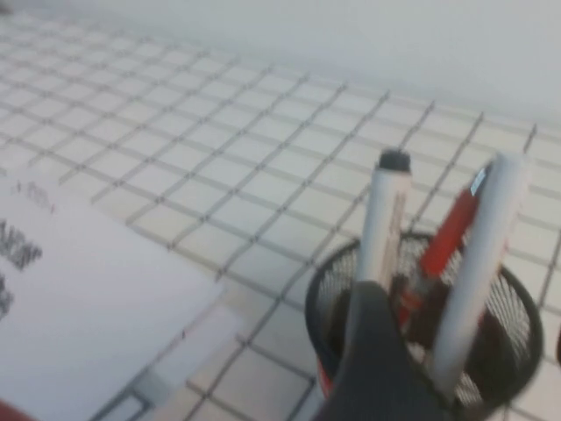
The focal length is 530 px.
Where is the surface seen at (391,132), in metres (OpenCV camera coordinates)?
(0.118, -0.084, 0.531)

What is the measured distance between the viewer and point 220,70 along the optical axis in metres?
0.660

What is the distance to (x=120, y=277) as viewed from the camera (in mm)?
334

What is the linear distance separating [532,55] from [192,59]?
40.3 centimetres

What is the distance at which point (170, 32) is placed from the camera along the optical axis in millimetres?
690

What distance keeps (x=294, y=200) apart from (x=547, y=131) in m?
0.253

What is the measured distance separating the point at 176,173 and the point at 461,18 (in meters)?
0.293

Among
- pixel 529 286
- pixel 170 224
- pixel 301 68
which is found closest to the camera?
pixel 529 286

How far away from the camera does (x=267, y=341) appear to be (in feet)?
1.100

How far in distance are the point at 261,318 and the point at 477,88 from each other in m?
0.322

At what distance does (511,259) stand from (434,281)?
177 millimetres

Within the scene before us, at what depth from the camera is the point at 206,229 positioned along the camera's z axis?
16.66 inches

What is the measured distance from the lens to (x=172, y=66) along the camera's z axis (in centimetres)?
68.0

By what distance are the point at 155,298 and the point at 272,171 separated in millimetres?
200

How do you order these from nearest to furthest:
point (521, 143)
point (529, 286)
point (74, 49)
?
point (529, 286), point (521, 143), point (74, 49)

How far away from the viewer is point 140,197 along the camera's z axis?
1.515ft

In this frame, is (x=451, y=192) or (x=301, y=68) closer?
(x=451, y=192)

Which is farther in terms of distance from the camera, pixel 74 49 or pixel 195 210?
pixel 74 49

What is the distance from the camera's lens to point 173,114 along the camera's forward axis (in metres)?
0.579

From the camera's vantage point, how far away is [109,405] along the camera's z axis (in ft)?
0.868

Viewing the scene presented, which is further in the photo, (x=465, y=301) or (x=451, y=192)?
(x=451, y=192)

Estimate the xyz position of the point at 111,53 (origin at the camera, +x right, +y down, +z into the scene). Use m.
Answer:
(-0.219, -0.221, 0.723)

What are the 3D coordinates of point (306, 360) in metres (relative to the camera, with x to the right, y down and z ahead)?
(0.020, 0.087, 0.323)
